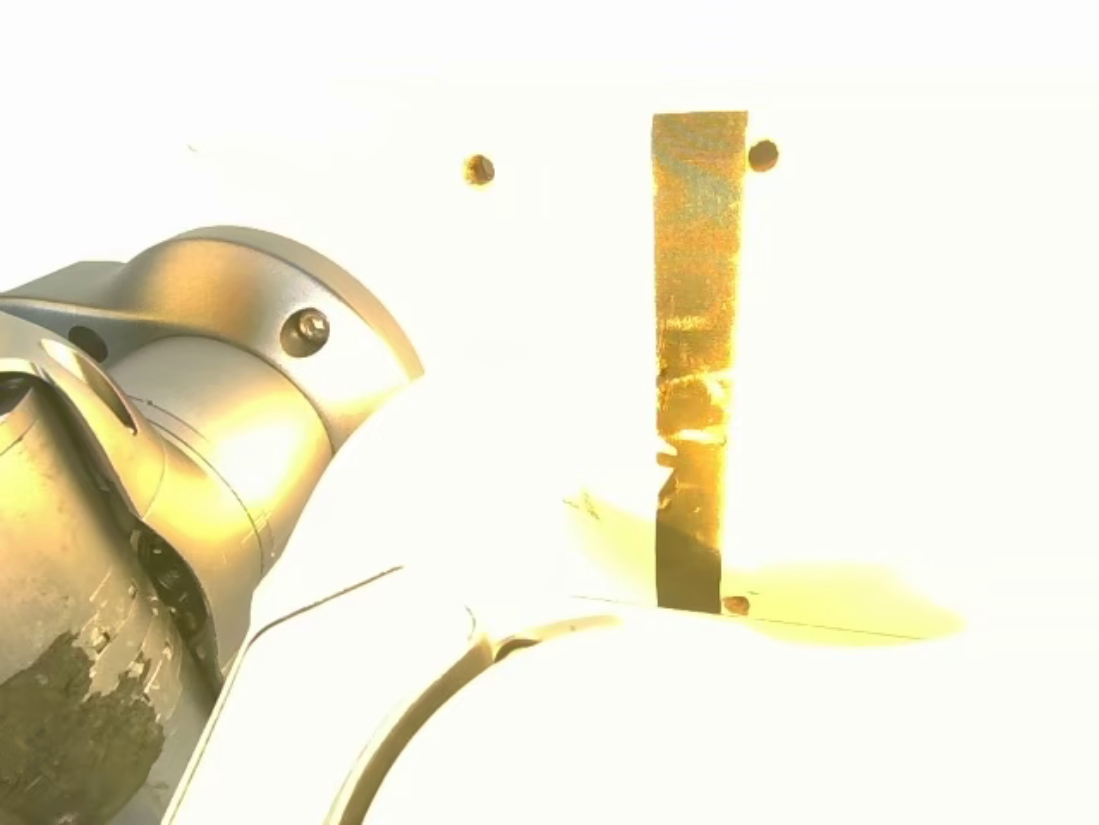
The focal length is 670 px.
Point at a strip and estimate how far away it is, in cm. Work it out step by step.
Location: (696, 360)
Edges: (657, 359), (733, 362)
Size in the image = √((733 - 657)² + (362 - 359)²) = 76 px
Real size ≈ 1.9 cm
Depth = focal length × real size / size in the image = 670 × 1.9 / 76 = 16.8 cm
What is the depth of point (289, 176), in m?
0.172
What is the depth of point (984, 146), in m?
0.133
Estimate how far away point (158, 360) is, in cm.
16.7
